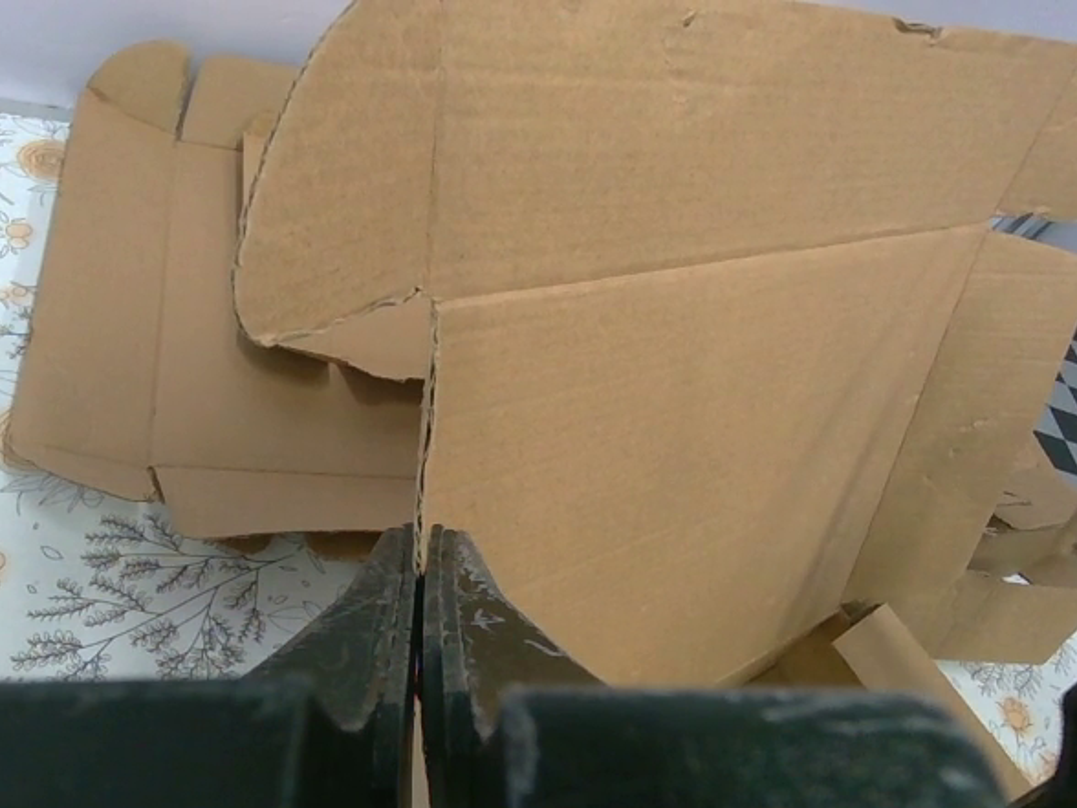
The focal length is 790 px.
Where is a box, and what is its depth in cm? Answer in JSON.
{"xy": [658, 338], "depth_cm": 19.3}
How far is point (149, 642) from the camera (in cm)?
32.4
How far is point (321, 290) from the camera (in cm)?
12.7
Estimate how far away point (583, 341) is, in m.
0.177
